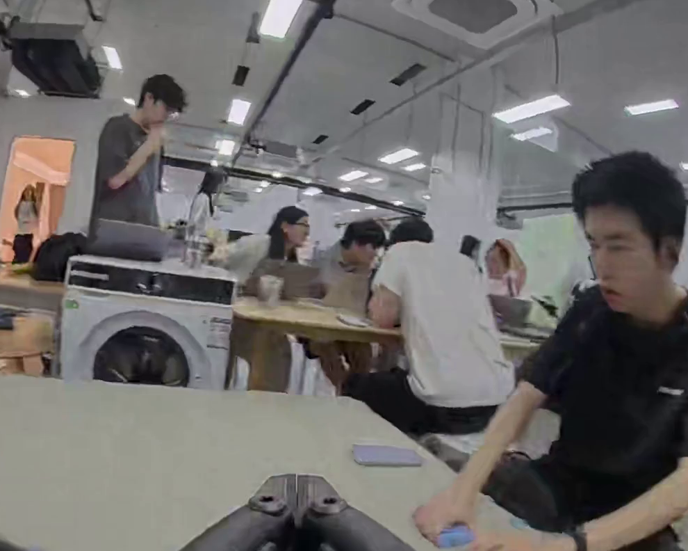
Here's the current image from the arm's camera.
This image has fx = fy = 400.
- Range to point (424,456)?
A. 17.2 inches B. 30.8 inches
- B.
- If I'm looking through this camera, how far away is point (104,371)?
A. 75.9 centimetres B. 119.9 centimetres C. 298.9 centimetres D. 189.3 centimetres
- B.
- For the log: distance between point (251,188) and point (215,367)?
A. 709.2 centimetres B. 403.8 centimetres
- A.
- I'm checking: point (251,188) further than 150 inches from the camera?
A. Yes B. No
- A.
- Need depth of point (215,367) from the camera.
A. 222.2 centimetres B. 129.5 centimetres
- B.
